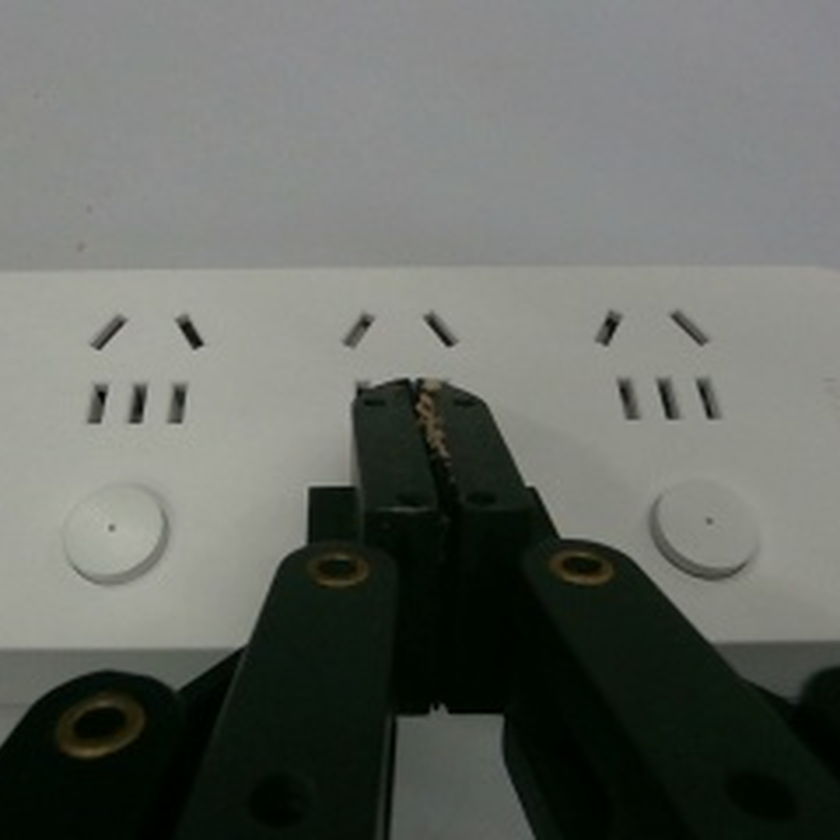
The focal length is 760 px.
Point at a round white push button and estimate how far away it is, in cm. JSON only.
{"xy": [705, 530], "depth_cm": 10.6}
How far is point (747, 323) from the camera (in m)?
0.128
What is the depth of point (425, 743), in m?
0.121
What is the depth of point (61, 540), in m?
0.107
